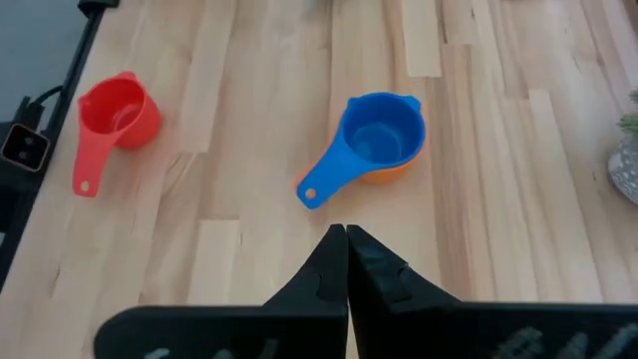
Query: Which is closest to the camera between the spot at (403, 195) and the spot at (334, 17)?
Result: spot at (403, 195)
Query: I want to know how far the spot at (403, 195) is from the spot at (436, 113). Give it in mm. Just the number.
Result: 110
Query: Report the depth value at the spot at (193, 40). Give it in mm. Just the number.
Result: 439
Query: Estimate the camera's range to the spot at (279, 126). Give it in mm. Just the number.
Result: 381
